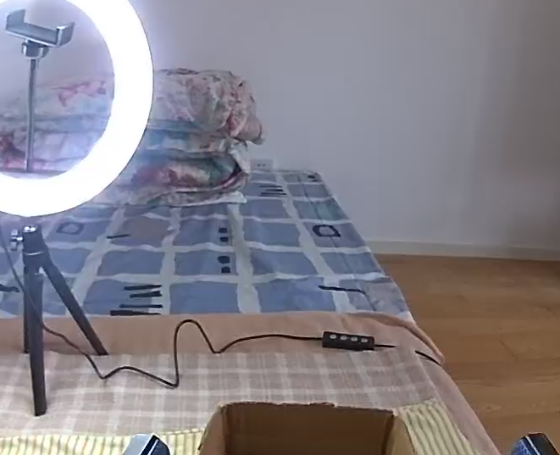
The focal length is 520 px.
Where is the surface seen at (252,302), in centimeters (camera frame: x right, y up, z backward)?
(-4.4, -11.7, -82.4)

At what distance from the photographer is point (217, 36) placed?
1.641 meters

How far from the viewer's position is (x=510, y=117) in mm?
1796

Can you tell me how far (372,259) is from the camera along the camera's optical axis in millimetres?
1039

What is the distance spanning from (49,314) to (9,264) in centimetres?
24.1

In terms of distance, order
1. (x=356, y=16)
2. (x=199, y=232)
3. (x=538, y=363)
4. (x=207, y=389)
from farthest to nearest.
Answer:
1. (x=356, y=16)
2. (x=538, y=363)
3. (x=199, y=232)
4. (x=207, y=389)

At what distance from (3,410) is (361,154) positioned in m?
1.506

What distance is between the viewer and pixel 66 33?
436 millimetres

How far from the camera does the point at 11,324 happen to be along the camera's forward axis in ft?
2.241

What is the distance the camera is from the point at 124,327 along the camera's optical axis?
27.37 inches

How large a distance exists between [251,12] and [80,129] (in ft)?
2.400

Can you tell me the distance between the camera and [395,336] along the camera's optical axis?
27.93 inches

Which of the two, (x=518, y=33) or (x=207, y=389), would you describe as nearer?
(x=207, y=389)

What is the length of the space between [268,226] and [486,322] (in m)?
0.755

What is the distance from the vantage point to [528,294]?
1.677 m

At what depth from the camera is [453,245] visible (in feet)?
6.412

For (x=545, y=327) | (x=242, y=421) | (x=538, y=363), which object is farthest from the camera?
(x=545, y=327)

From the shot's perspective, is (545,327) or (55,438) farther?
(545,327)

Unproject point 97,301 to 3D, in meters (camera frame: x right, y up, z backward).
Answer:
(-0.296, -0.111, -0.802)

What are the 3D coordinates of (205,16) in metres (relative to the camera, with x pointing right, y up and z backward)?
(-0.256, 0.698, -1.617)

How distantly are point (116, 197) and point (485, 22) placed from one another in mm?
1367

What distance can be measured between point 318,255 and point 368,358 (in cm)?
42.4

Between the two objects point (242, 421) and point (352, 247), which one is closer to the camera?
point (242, 421)
